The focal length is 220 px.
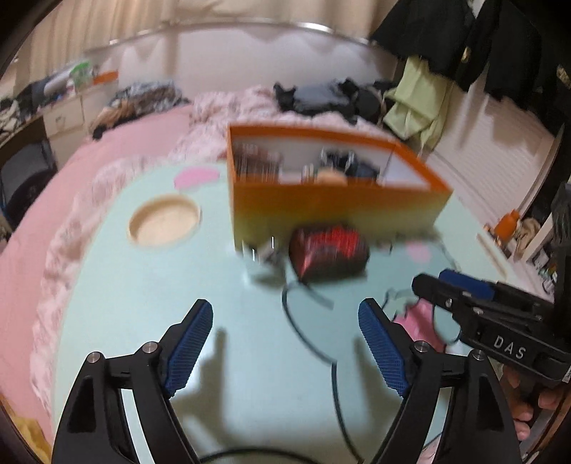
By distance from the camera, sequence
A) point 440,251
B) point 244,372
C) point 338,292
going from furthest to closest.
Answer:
point 440,251 > point 338,292 > point 244,372

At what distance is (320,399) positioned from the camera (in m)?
0.11

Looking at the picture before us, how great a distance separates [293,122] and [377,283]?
55.7cm

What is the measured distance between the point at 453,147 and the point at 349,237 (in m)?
1.05

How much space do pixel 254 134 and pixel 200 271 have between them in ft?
0.52

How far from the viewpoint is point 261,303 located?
0.491 feet

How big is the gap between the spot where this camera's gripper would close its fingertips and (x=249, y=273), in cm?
4.6

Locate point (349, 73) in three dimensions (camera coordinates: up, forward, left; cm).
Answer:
(107.2, 104.7, -40.5)

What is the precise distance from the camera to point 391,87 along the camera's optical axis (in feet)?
3.09

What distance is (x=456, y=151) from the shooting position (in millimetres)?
739

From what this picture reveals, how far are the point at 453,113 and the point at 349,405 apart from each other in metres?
1.21

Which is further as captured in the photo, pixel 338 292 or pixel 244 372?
pixel 338 292

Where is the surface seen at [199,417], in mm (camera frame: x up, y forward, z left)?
(-99, 89, 49)

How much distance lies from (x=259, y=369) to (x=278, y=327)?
0.03 metres

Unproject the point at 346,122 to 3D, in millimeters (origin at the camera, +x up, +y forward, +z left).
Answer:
(574, 906, -290)

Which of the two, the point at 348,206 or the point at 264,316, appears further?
the point at 348,206

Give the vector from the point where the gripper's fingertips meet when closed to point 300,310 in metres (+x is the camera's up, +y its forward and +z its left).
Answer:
(-0.013, 0.019, -0.011)

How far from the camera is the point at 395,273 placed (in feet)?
0.61

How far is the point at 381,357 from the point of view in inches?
2.88

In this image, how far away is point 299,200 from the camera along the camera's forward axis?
0.15 m

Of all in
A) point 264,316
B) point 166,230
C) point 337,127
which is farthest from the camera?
point 337,127

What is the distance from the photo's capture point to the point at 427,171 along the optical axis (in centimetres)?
22.7

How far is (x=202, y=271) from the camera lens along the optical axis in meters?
0.16

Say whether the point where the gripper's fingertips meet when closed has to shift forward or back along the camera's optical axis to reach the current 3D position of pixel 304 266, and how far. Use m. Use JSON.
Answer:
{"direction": "forward", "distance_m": 0.020}

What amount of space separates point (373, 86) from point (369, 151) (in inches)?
47.03

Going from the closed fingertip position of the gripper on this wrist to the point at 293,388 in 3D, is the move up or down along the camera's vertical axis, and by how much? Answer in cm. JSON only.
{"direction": "down", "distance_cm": 5.2}

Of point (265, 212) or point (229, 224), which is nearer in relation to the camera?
point (265, 212)
